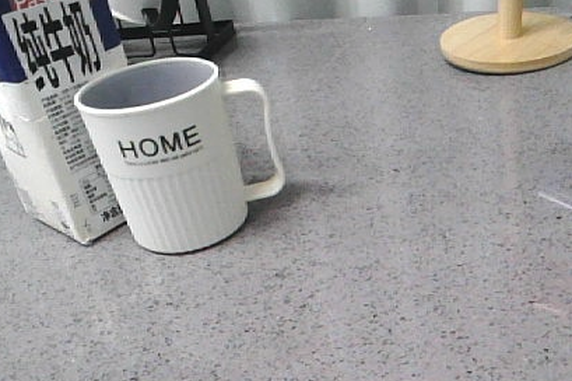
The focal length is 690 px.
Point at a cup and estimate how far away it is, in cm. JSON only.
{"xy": [153, 114], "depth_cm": 37.2}
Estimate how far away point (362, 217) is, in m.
0.438
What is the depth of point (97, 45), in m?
0.413
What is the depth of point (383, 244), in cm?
41.1
